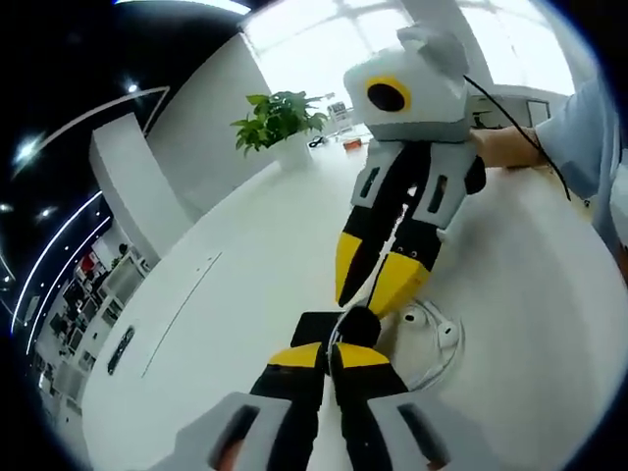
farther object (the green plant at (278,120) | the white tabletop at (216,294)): The green plant.
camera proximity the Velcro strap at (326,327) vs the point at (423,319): The point at (423,319).
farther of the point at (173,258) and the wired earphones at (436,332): The point at (173,258).
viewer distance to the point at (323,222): 0.290 metres.
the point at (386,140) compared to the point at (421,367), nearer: The point at (421,367).
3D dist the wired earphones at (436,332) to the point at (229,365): 0.169 metres.
